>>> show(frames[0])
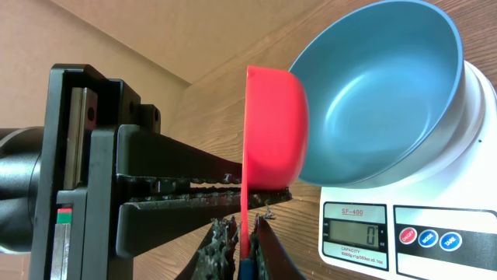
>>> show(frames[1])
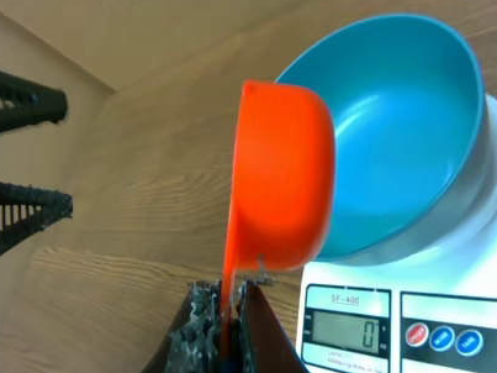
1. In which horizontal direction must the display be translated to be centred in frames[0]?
Left
